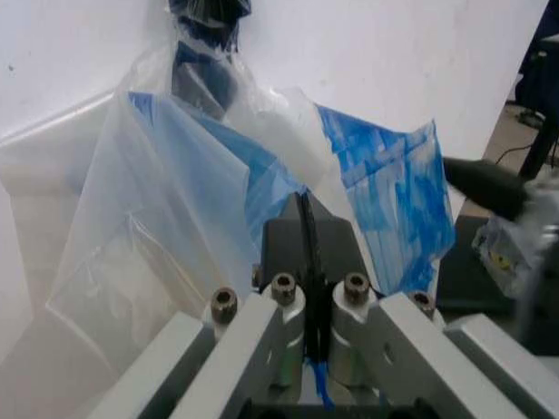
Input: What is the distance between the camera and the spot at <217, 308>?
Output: 88 mm
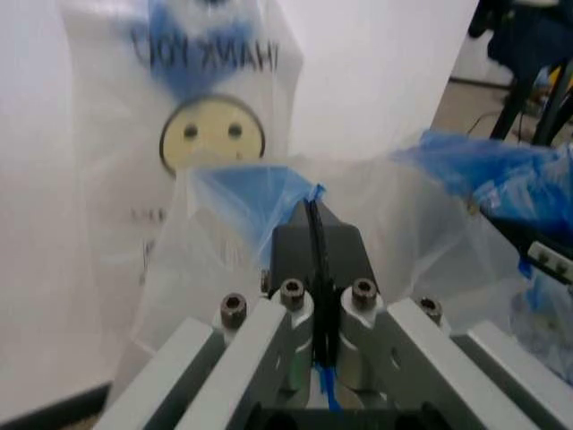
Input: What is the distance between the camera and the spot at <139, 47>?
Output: 295 mm
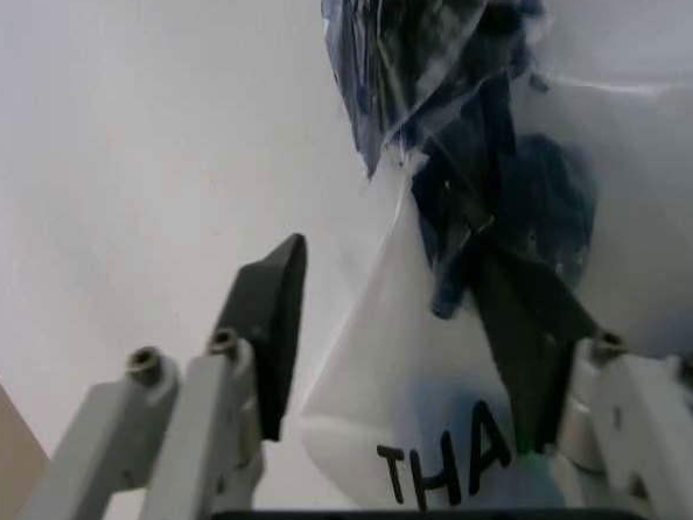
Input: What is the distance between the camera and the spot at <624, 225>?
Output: 99 mm
